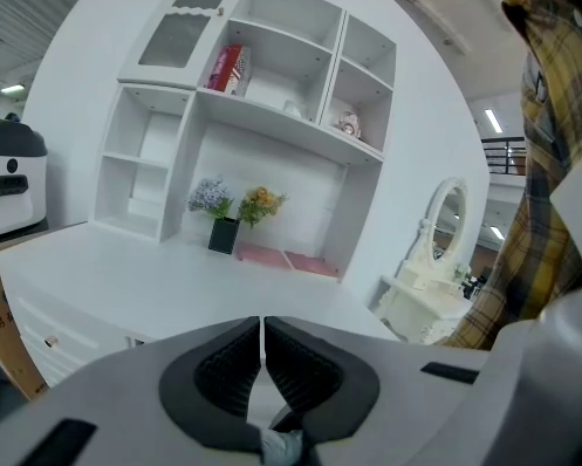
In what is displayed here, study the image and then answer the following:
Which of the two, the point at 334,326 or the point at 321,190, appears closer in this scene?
the point at 334,326

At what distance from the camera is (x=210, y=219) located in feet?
2.335

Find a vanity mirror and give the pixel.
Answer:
(445, 220)

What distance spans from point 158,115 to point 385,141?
3.117 feet

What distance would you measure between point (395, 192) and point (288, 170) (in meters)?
0.659

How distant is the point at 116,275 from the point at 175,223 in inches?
14.27

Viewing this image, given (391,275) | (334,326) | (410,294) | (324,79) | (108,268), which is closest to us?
(108,268)

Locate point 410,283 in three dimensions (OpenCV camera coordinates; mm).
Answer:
(759, 315, 1025)

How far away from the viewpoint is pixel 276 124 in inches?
22.68

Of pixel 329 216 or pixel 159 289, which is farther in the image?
pixel 329 216

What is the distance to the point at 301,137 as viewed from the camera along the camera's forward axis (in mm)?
645

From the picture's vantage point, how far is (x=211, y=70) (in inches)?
17.25

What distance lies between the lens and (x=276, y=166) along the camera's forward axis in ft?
2.483

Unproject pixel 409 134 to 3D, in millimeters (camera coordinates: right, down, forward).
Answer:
(743, -591, 930)

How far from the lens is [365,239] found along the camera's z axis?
3.258ft

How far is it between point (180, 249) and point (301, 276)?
0.426 m

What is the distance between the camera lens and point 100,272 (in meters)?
0.233

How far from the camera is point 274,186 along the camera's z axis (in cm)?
77.4
